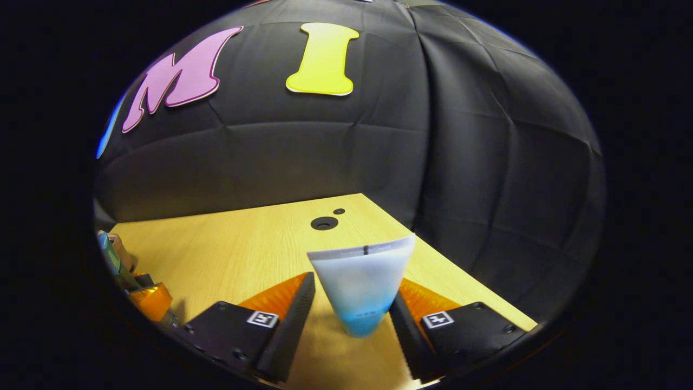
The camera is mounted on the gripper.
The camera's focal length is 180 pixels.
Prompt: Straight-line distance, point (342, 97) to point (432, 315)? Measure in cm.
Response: It comes to 44.8 centimetres.

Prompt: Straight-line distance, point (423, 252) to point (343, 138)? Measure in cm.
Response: It comes to 33.5 centimetres.

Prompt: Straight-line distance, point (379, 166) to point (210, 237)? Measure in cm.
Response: It comes to 47.7 centimetres.

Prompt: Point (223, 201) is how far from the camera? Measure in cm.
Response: Roughly 36.8 centimetres.

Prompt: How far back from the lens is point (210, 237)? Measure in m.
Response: Roughly 0.269 metres.

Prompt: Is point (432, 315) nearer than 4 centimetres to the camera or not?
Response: nope

